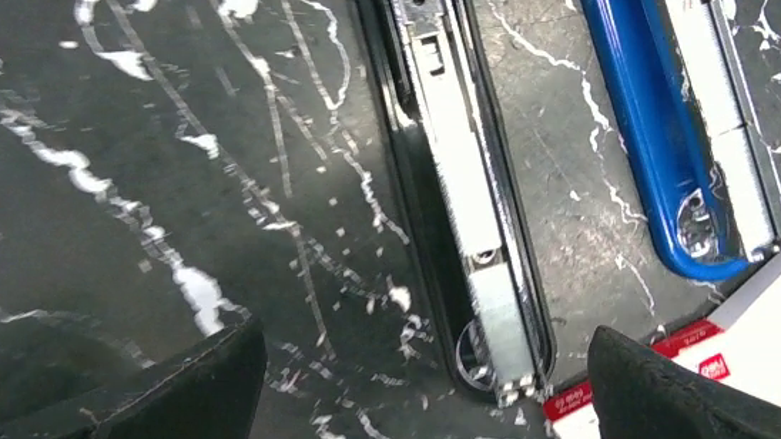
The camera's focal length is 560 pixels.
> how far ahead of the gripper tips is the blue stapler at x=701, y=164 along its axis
2.0 inches
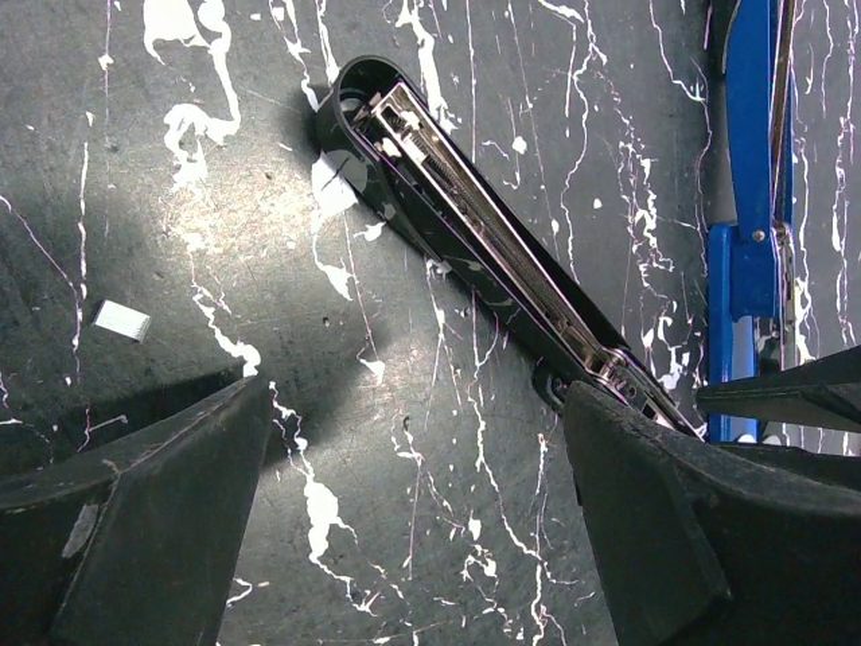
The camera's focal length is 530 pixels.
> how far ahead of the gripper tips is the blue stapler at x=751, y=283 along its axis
4.2 inches
